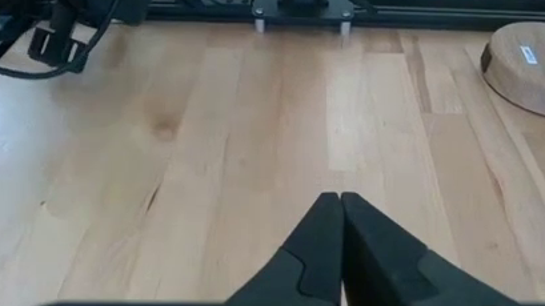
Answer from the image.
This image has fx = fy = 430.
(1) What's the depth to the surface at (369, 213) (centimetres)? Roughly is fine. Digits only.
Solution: 9
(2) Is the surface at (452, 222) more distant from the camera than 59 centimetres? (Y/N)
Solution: N
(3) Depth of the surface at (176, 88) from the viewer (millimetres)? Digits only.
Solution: 461
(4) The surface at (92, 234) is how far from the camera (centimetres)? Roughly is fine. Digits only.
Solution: 33
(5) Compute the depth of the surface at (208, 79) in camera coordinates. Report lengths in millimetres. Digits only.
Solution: 473
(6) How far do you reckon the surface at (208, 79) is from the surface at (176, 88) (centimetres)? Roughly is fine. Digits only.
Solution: 4
